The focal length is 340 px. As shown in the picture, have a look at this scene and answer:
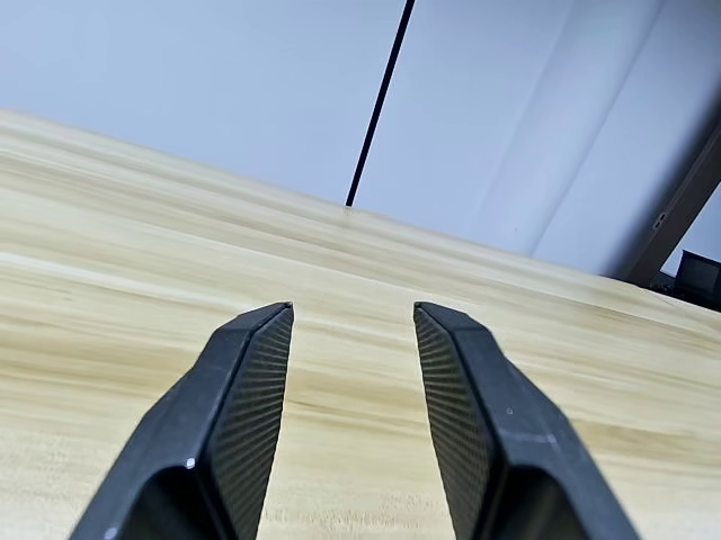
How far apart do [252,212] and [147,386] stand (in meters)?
0.398

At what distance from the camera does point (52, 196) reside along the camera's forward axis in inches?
15.14

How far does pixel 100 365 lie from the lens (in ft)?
0.663

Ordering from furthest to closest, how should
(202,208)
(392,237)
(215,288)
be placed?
(392,237)
(202,208)
(215,288)

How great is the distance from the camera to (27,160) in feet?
1.501

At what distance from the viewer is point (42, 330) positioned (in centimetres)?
21.2

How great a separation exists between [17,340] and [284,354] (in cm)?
20.9

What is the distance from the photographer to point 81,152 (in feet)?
1.843

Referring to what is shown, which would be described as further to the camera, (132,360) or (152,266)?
(152,266)

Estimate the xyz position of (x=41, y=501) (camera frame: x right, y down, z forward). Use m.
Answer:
(-0.128, 0.085, 0.134)

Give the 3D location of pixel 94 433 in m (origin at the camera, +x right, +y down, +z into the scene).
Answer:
(-0.128, 0.070, 0.165)

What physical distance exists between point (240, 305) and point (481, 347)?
0.265 m

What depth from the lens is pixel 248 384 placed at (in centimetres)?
6.6

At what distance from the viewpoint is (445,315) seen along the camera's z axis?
85 mm

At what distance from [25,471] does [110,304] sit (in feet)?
0.449

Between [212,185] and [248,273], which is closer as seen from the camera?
[248,273]

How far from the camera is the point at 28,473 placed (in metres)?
0.141

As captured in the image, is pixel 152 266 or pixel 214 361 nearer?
pixel 214 361

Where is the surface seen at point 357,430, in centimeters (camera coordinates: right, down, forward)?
(-0.1, 8.8, 21.5)

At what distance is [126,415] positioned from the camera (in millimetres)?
178

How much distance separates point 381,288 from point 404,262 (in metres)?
0.135

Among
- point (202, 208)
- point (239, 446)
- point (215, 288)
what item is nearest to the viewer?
point (239, 446)

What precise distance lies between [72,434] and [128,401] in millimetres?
29
